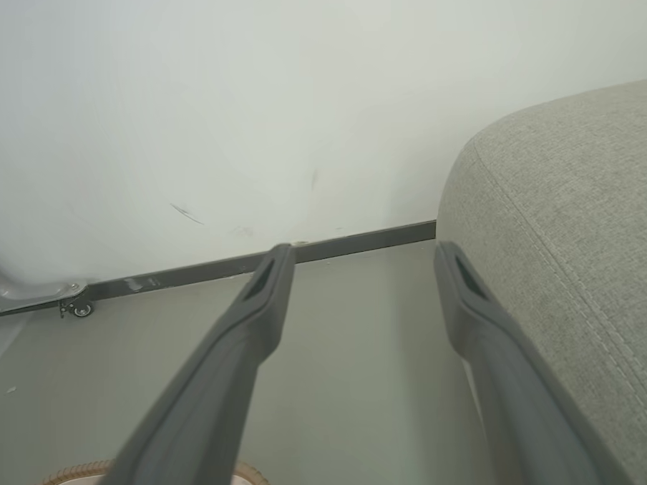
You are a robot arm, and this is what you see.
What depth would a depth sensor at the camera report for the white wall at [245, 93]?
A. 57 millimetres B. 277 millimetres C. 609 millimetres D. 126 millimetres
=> C
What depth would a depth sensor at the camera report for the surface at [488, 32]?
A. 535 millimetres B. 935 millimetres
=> A
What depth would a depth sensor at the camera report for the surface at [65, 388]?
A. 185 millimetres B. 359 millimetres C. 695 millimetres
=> C
